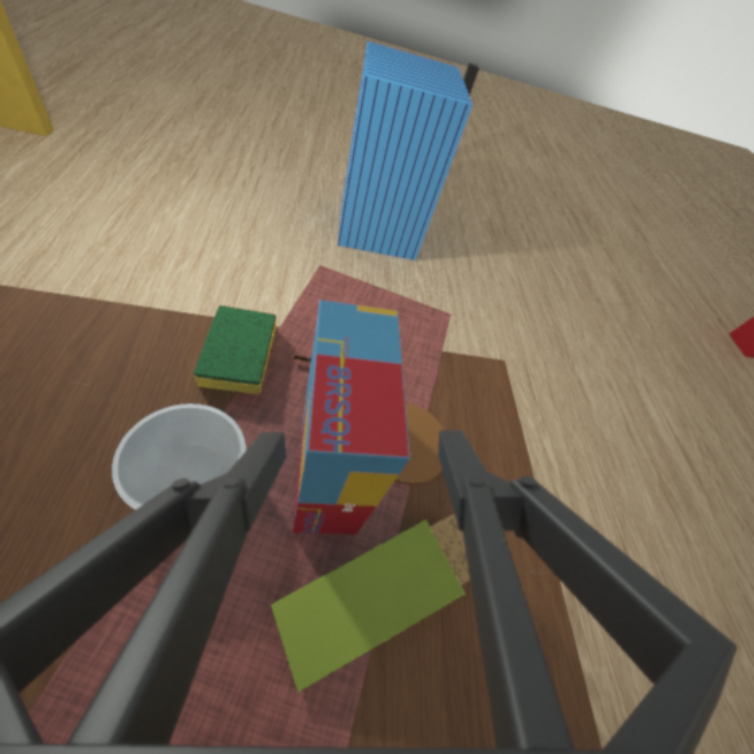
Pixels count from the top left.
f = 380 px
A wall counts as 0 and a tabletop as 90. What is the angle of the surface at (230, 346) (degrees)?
90

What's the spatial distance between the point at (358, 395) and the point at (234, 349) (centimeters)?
22.9

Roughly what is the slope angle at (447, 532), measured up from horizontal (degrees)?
0

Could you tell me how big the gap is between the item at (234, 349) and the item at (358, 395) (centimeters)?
5.3

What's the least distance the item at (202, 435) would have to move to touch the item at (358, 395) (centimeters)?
4.6

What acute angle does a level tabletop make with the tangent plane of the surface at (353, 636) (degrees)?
20

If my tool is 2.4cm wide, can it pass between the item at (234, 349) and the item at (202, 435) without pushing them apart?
Yes

